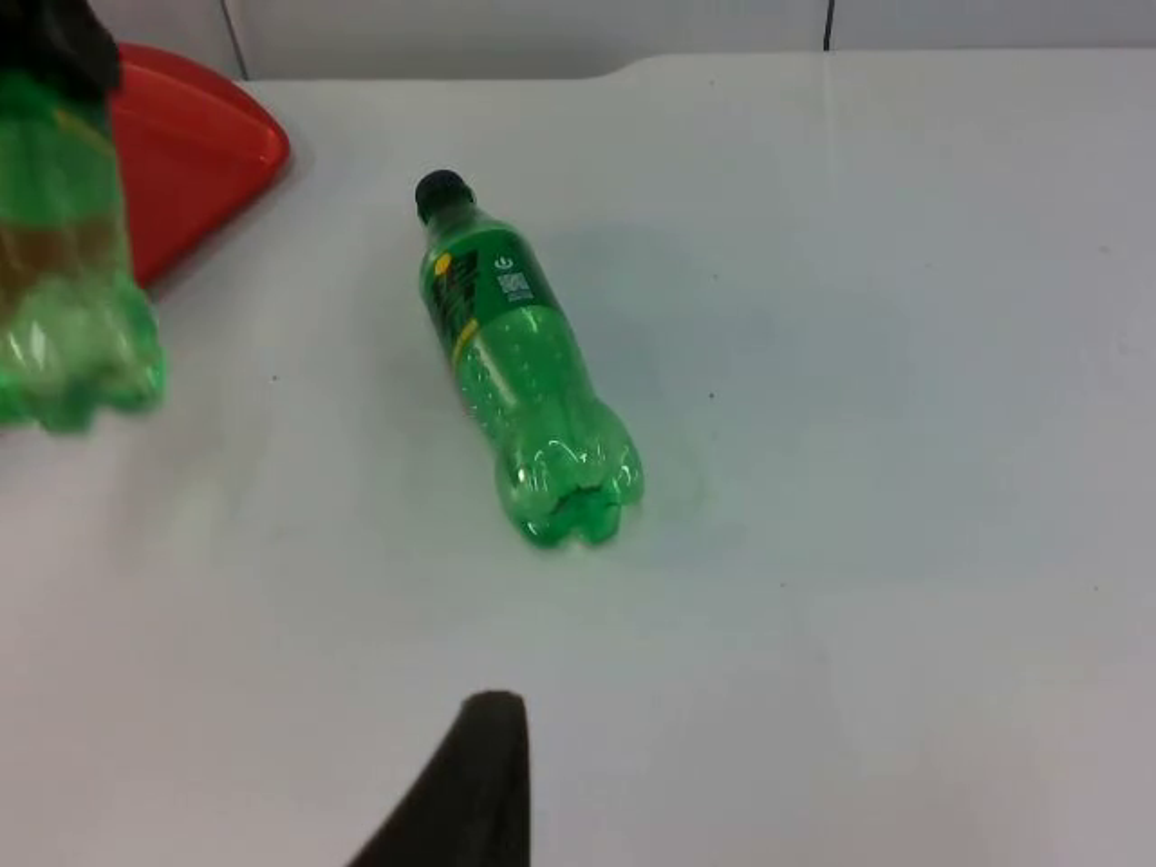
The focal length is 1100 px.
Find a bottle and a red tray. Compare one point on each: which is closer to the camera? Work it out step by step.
Bottle: at (568, 470), depth ≈ 44.8 cm
Red tray: at (203, 149), depth ≈ 67.3 cm
Compare the depths: 44.8 < 67.3
Closer to the camera: bottle
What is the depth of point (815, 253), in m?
0.59
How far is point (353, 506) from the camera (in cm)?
49.4
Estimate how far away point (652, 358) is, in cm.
54.4
